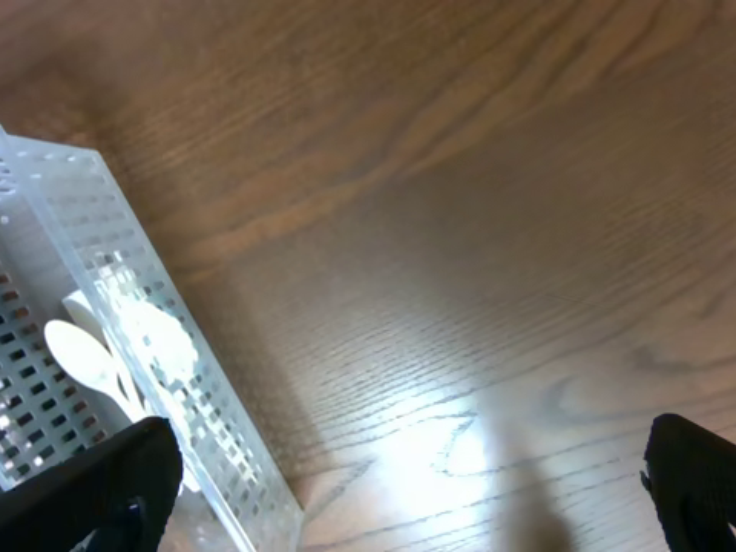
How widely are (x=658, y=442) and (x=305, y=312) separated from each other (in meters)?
0.294

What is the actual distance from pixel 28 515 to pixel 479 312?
31.1 cm

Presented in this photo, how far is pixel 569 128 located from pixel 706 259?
13.1 centimetres

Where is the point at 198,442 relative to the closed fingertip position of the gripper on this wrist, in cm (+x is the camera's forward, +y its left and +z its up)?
(22.3, 11.2, -6.9)

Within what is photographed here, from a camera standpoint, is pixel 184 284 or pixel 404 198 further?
pixel 184 284

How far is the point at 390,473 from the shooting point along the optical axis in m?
0.385

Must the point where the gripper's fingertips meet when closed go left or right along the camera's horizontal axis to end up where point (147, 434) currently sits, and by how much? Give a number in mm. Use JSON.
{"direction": "left", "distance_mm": 44}

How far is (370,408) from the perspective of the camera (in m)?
0.376

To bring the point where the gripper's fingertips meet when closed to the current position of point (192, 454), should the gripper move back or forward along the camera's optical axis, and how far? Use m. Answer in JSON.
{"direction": "forward", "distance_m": 0.212}

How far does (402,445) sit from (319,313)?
120 mm

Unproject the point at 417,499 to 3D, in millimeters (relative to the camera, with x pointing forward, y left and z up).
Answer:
(387, -40, -175)

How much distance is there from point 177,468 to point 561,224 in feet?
0.965

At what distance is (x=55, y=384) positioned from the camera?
14.92 inches

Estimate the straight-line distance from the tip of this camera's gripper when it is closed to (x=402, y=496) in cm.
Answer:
32.5

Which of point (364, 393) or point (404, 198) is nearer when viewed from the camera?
point (404, 198)

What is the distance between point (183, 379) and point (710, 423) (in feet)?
1.223

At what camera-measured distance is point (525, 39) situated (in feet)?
1.010

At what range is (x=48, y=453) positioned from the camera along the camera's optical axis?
0.350 meters

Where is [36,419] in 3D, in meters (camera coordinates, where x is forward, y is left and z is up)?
(0.353, 0.225, -0.098)

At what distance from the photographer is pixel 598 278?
1.093ft

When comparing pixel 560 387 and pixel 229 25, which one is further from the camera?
pixel 560 387

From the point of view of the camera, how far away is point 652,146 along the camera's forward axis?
311 mm

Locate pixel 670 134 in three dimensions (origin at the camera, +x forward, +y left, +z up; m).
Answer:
(0.308, -0.197, 0.092)

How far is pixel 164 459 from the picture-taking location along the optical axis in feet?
0.309

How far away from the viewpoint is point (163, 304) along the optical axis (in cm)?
35.3
